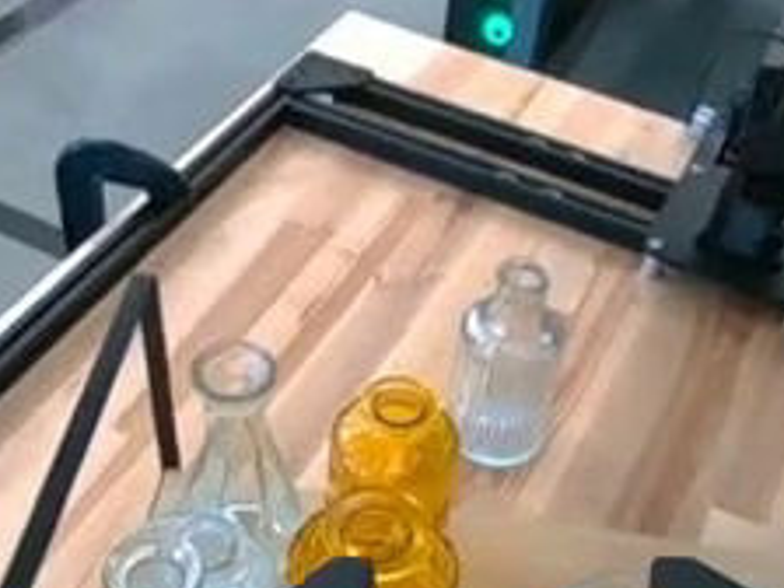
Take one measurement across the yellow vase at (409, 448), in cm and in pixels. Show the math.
Real size ≈ 5.8 cm
Edge pixels: (334, 429), (456, 461)
Size in the image = √((456 − 334)² + (461 − 429)²) = 126 px
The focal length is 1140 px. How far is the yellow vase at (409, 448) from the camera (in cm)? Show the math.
Depth = focal length × real size / size in the image = 1140 × 5.8 / 126 = 52.5 cm
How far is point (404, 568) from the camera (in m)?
0.461
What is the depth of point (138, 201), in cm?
79.8
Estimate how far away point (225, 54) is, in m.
2.555
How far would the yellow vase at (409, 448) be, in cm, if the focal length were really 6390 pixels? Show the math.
Depth = focal length × real size / size in the image = 6390 × 5.8 / 126 = 294.1 cm
